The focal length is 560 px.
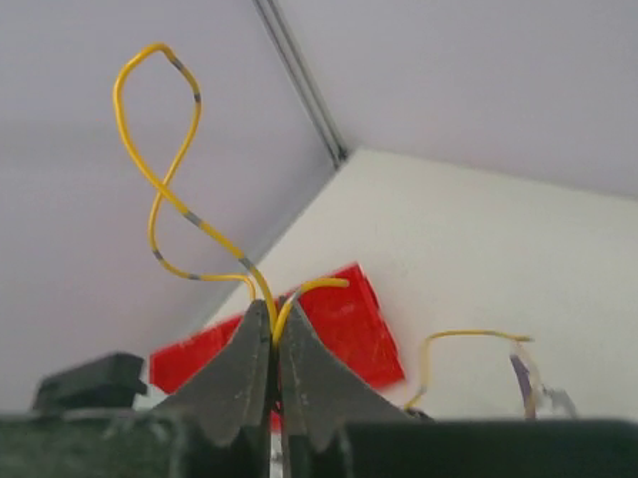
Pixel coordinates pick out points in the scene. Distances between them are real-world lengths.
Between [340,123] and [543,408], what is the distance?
678 millimetres

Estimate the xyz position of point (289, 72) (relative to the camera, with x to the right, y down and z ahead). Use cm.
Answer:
(-5.8, -31.7, 105.8)

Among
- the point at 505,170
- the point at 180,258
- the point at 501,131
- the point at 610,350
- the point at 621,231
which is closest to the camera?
the point at 610,350

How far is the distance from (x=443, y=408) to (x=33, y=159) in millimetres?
654

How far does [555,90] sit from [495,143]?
0.16 metres

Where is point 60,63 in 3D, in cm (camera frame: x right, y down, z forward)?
(-36.4, -24.7, 75.8)

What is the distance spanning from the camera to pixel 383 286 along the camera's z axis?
2.896 feet

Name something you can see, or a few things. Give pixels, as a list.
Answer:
- yellow cable (166,166)

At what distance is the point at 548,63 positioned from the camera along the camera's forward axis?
734 mm

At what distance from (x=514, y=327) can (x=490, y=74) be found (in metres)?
0.35

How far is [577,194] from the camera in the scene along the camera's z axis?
2.828 feet

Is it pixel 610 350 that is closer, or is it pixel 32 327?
pixel 610 350

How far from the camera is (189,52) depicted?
35.35 inches

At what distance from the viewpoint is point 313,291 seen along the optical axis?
86.1cm

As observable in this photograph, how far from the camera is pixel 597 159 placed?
80.4 centimetres

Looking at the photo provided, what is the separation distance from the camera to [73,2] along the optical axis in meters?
0.75

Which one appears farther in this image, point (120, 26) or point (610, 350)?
point (120, 26)

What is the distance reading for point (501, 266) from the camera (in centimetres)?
82.6
